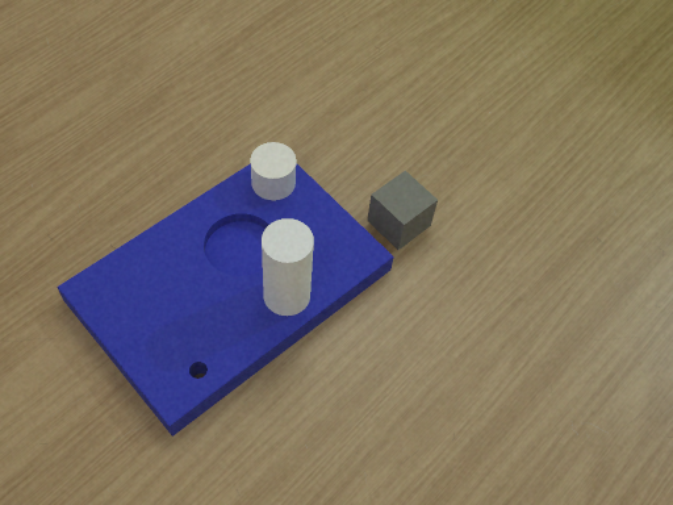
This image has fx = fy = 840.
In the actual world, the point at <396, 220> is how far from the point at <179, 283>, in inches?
4.9
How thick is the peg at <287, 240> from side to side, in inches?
1.0
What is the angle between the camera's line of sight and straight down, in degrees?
32
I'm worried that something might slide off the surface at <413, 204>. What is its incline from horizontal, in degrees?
0
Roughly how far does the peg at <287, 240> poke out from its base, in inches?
2.2
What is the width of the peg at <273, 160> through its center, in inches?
1.0
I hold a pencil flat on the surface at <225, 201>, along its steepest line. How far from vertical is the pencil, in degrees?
90
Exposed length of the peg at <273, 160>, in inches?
0.8
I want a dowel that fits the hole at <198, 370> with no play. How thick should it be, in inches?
0.4
